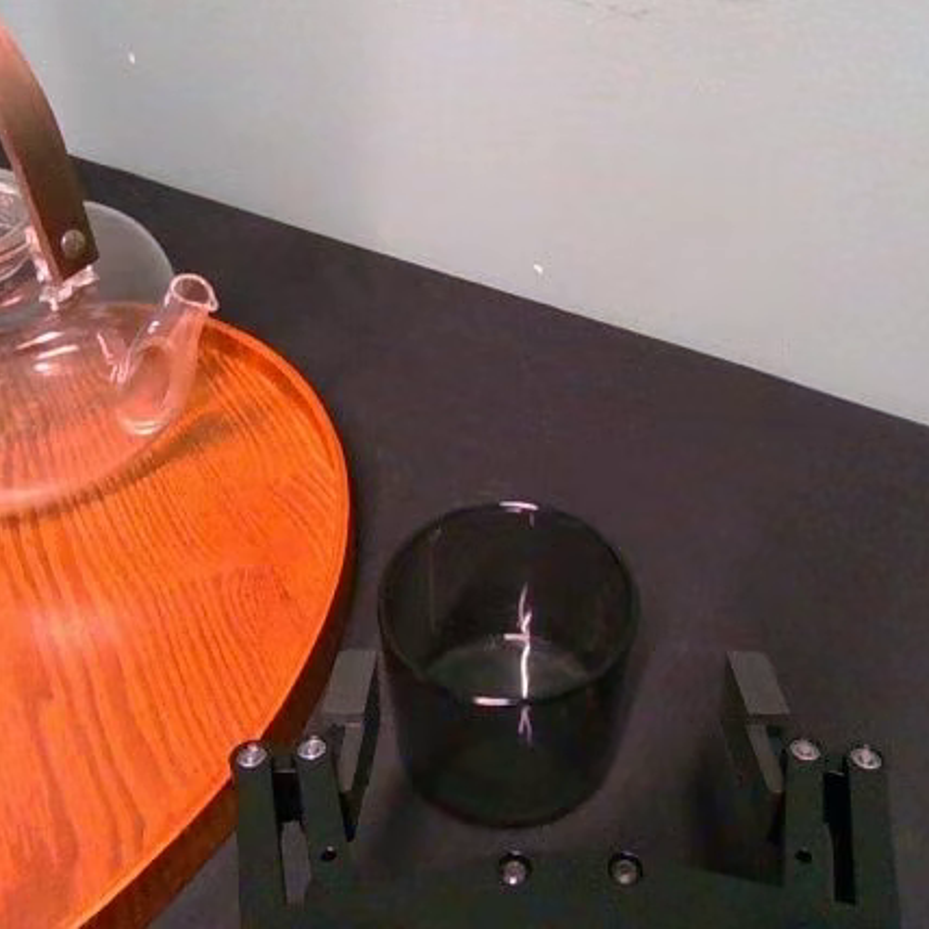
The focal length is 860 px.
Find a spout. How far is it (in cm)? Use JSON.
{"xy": [157, 370], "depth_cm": 30.1}
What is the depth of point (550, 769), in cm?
21.4
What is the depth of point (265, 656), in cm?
26.4
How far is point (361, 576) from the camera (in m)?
0.294
